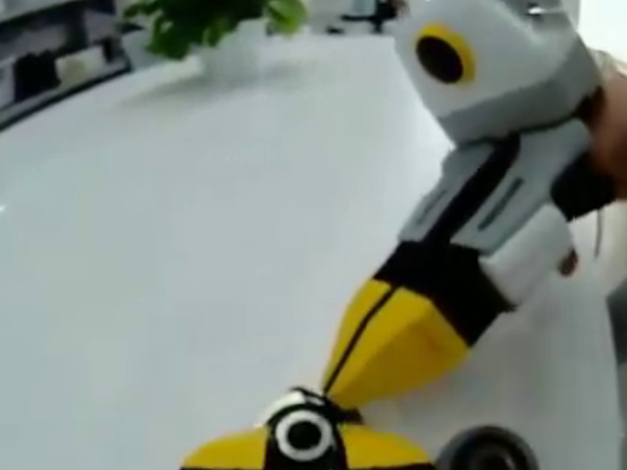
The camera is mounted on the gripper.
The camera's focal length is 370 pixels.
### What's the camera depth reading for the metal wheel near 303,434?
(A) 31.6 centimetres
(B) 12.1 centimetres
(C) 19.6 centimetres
B

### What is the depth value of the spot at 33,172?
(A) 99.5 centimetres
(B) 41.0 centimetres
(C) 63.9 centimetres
B

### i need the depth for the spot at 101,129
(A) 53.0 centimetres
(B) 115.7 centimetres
A

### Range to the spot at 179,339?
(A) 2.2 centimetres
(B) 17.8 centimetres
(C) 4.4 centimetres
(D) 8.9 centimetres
B

